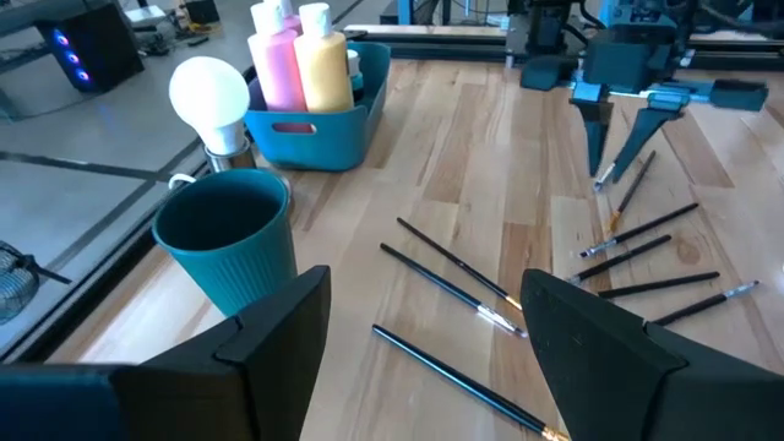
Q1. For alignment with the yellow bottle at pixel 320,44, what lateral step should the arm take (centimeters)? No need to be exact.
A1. My estimate is 8cm left.

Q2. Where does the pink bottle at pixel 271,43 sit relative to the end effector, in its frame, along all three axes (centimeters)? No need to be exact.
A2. About 13cm left, 9cm up and 32cm forward.

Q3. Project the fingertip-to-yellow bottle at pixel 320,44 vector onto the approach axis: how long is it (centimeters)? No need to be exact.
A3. 31cm forward.

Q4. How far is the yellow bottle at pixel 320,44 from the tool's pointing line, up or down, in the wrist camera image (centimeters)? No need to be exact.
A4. That's 9cm up, gripper frame.

